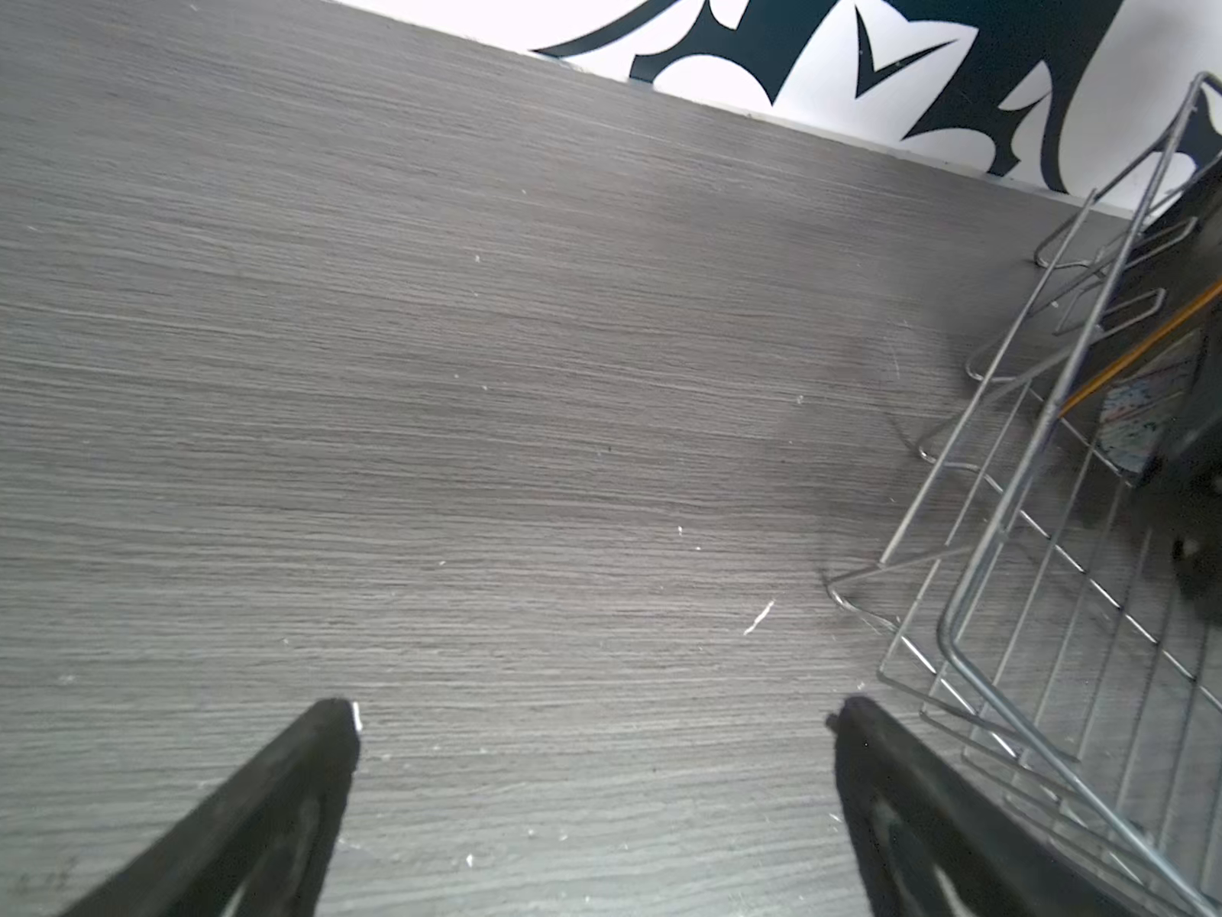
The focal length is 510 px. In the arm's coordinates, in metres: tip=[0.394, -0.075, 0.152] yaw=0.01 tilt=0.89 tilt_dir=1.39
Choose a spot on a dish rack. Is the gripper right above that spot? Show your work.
Dish rack: at (1116, 714)
Where the gripper would land: (506, 701)
Error right in the picture: about 0.340 m
Error up in the picture: about -0.012 m
Picture right, in the arm's axes = (cos(yaw), sin(yaw)) = (cos(0.01), sin(0.01)) = (1.000, 0.010)
Picture up, in the arm's axes = (-sin(yaw), cos(yaw)) = (-0.010, 1.000)
Move = error right * picture right + error up * picture up = 0.340 * (1.000, 0.010) + (-0.012) * (-0.010, 1.000) = (0.340, -0.009) m
New position = tip + move = (0.394, -0.075) + (0.340, -0.009) = (0.734, -0.084) m
Length of the move = sqrt(0.340^2 + (-0.009)^2) = 0.340 m
Lined up (within 0.02 m)? 0.340 >= 0.02, so no
